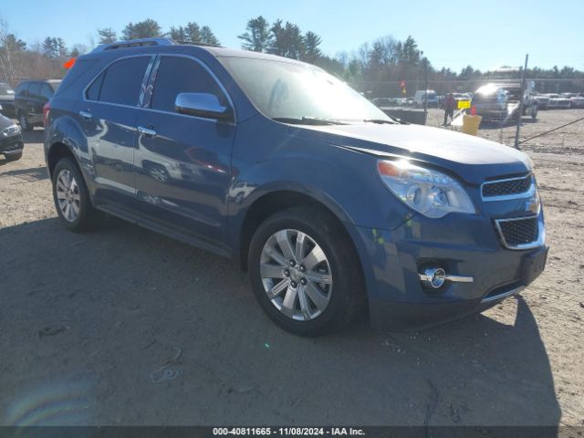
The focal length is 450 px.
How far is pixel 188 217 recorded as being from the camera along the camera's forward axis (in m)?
3.49

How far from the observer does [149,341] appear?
9.46 ft

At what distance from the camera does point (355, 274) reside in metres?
2.66

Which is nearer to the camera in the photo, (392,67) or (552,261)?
(552,261)

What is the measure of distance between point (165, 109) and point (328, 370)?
7.95 ft

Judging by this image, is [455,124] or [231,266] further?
[455,124]

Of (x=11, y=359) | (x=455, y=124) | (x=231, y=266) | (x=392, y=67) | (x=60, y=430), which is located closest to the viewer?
(x=60, y=430)

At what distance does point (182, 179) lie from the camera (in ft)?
11.3

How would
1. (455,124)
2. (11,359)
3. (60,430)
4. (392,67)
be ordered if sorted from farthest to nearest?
(392,67) → (455,124) → (11,359) → (60,430)

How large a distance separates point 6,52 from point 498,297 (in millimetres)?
52155

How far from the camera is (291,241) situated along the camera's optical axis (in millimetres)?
2885

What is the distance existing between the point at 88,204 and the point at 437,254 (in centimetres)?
376

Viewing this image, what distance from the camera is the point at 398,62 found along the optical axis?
77.4m

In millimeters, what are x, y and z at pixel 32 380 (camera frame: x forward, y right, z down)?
(2482, -1439, 893)

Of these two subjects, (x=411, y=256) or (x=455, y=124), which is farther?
(x=455, y=124)

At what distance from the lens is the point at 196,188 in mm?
3348

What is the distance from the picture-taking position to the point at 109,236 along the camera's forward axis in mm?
4855

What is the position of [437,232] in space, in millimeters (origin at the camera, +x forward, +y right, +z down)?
(2387, 776, 71)

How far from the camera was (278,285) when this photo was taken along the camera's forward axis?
3.00 m

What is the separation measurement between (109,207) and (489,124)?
22.9 metres

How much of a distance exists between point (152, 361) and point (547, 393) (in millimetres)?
2252

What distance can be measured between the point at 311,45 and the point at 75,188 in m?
71.1

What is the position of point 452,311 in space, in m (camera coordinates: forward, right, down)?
(2.49, 0.89, 0.52)
